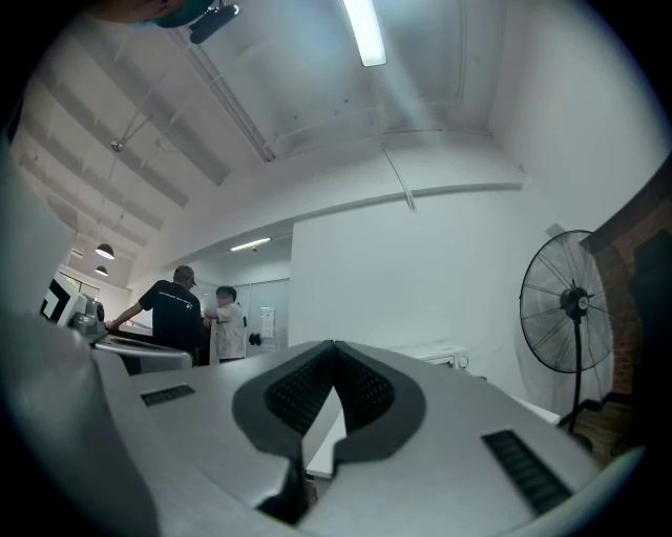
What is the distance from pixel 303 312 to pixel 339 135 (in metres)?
2.06

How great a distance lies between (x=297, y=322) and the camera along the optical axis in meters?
1.07

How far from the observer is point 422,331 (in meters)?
0.83

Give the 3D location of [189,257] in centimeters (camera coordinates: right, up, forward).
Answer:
(-219.5, 12.1, 185.3)

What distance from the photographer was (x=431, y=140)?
1.27 meters

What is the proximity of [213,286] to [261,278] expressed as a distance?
64.99 inches

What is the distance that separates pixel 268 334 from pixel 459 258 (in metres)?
3.54

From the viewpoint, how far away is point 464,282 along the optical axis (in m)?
0.84

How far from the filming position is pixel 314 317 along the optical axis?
1.05 metres

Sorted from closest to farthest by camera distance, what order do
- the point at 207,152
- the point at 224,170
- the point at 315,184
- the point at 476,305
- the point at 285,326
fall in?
the point at 476,305 → the point at 315,184 → the point at 207,152 → the point at 224,170 → the point at 285,326

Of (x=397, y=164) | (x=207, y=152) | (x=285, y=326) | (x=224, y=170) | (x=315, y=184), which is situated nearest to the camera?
(x=397, y=164)

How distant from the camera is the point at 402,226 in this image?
1.10 m

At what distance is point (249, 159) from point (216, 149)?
0.61 metres

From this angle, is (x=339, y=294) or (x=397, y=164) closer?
(x=339, y=294)

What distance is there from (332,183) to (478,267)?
1372mm

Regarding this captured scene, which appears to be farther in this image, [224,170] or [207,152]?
[224,170]

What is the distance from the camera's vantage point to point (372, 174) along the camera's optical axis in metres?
1.29

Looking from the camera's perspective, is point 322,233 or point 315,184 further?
point 315,184

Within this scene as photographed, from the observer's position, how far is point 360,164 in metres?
1.39

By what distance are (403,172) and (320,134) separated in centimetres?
131.2

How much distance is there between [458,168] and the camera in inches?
42.38

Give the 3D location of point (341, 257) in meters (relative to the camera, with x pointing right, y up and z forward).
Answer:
(0.035, 0.059, 1.150)

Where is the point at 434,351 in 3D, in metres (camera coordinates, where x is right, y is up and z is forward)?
(0.430, -0.383, 0.586)
